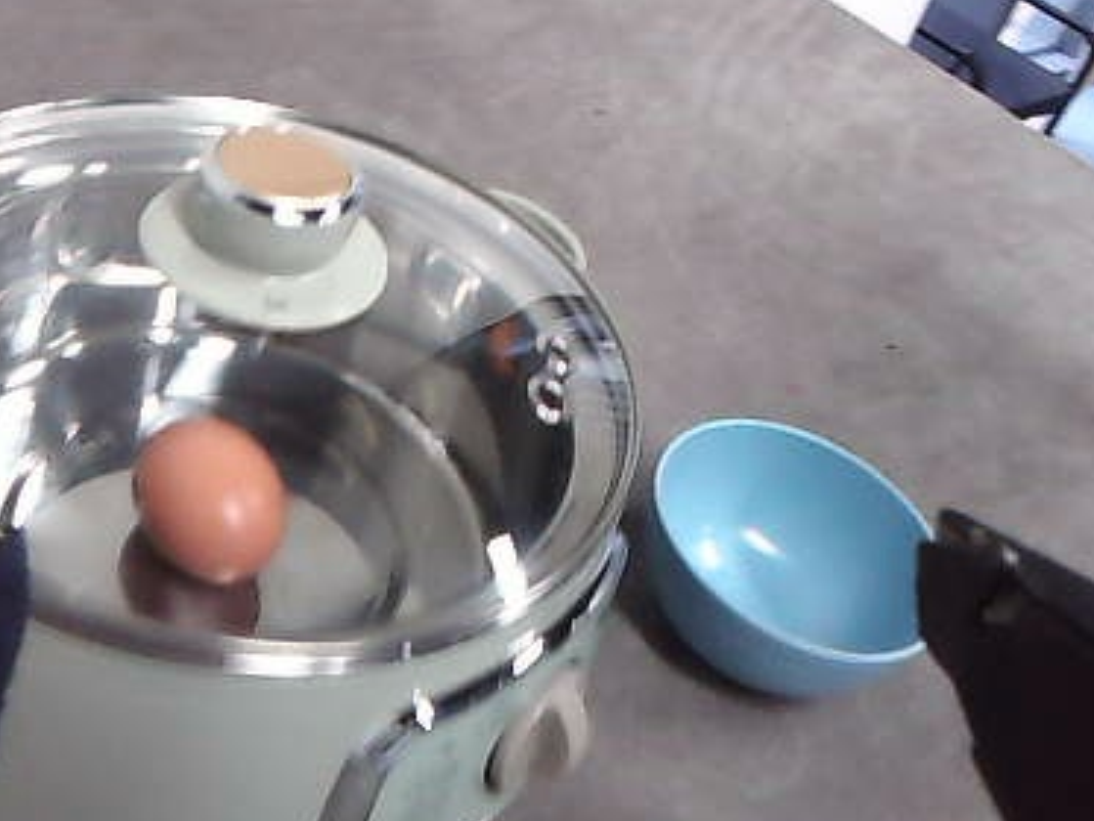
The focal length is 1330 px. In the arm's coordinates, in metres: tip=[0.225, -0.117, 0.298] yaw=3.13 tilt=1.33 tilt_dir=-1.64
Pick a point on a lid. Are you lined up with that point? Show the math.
Lid: pixel (89, 274)
Going straight down, the gripper lands: below the image
Gap right in the image ≈ -0.092 m
Gap up in the image ≈ 0.278 m
Image right, in the arm's axes = (cos(yaw), sin(yaw)) = (cos(3.13), sin(3.13)) = (-1.000, 0.012)
Image up, in the arm's axes = (-sin(yaw), cos(yaw)) = (-0.012, -1.000)
Move = gap right · image right + gap up · image up = -0.092 · (-1.000, 0.012) + 0.278 · (-0.012, -1.000) = (0.089, -0.279) m
Target = tip + move = (0.225, -0.117) + (0.089, -0.279) = (0.314, -0.396) m
Distance to move = √(0.089² + (-0.279)²) = 0.293 m
Lined up (within 0.02 m)? 0.293 ≥ 0.02, so no
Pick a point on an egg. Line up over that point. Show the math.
Egg: pixel (206, 482)
Going straight down, the gripper lands: below the image
Gap right in the image ≈ -0.039 m
Gap up in the image ≈ 0.214 m
Image right, in the arm's axes = (cos(yaw), sin(yaw)) = (cos(3.13), sin(3.13)) = (-1.000, 0.012)
Image up, in the arm's axes = (-sin(yaw), cos(yaw)) = (-0.012, -1.000)
Move = gap right · image right + gap up · image up = -0.039 · (-1.000, 0.012) + 0.214 · (-0.012, -1.000) = (0.036, -0.214) m
Target = tip + move = (0.225, -0.117) + (0.036, -0.214) = (0.261, -0.331) m
Distance to move = √(0.036² + (-0.214)²) = 0.217 m
Lined up before moving (within 0.02 m)? 0.217 ≥ 0.02, so no
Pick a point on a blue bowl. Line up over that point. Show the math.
Blue bowl: pixel (781, 570)
Going straight down, the gripper lands: below the image
Gap right in the image ≈ 0.191 m
Gap up in the image ≈ 0.287 m
Image right, in the arm's axes = (cos(yaw), sin(yaw)) = (cos(3.13), sin(3.13)) = (-1.000, 0.012)
Image up, in the arm's axes = (-sin(yaw), cos(yaw)) = (-0.012, -1.000)
Move = gap right · image right + gap up · image up = 0.191 · (-1.000, 0.012) + 0.287 · (-0.012, -1.000) = (-0.194, -0.285) m
Target = tip + move = (0.225, -0.117) + (-0.194, -0.285) = (0.031, -0.402) m
Distance to move = √((-0.194)² + (-0.285)²) = 0.345 m
Lined up before moving (within 0.02 m)? 0.345 ≥ 0.02, so no
